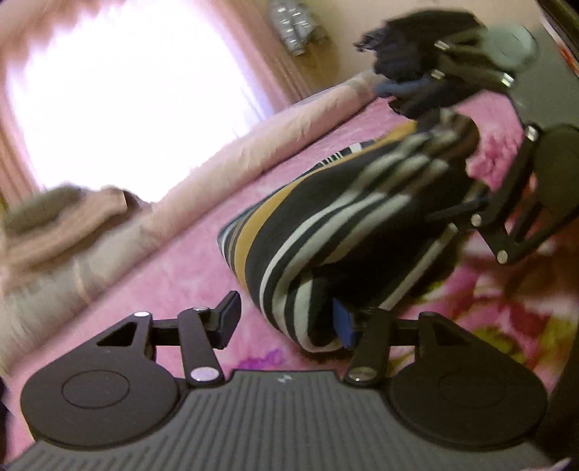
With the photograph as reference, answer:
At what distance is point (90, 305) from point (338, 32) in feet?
8.607

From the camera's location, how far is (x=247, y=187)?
74.9cm

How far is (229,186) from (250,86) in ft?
6.253

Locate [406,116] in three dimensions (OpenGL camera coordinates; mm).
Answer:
(306, 304, -588)

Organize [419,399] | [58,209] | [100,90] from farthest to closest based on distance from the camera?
[100,90]
[58,209]
[419,399]

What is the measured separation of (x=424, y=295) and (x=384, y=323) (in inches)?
3.72

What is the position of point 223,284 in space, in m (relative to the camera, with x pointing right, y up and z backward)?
(-0.081, -0.063, -0.341)

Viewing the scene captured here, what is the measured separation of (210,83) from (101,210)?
1795 mm

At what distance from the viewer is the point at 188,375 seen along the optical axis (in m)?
0.063

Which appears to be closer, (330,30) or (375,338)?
(375,338)

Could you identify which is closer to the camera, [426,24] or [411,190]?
[411,190]

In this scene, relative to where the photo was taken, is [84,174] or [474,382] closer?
[474,382]

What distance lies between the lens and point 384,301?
0.517 feet

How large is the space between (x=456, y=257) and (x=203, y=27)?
8.823ft

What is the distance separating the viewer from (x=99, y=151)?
159.4 centimetres

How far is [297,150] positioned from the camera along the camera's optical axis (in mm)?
824

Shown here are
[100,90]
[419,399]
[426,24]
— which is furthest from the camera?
[100,90]

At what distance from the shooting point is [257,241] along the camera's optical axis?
0.610ft

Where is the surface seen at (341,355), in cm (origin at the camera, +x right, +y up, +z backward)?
(3.6, -7.9, -16.3)

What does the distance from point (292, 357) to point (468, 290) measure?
0.431 feet

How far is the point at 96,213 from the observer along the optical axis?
2.395ft

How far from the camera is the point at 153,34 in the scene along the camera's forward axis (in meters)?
1.655

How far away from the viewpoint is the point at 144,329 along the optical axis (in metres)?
0.082
